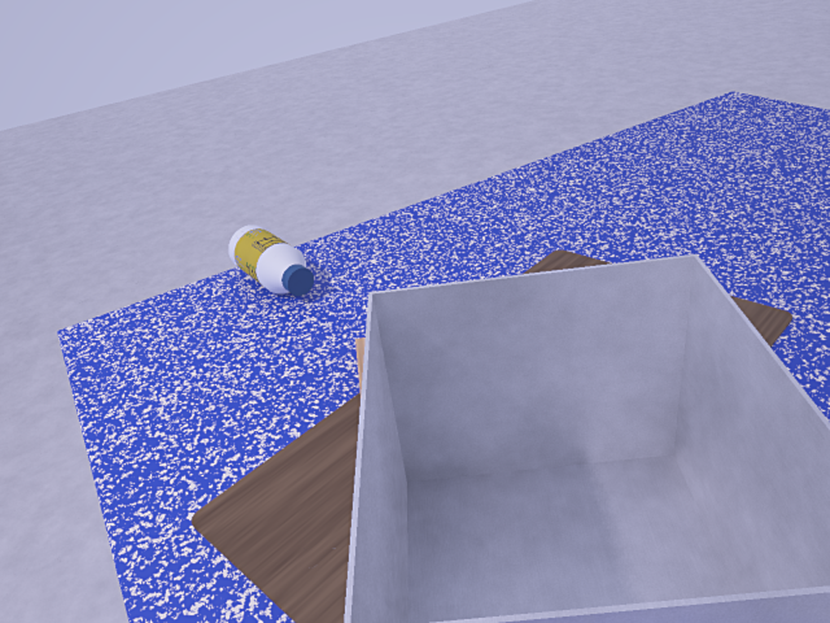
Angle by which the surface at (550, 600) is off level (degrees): 0
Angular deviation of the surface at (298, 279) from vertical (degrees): 1
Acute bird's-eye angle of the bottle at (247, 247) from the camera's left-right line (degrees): 53
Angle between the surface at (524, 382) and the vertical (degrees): 0
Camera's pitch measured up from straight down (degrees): 58
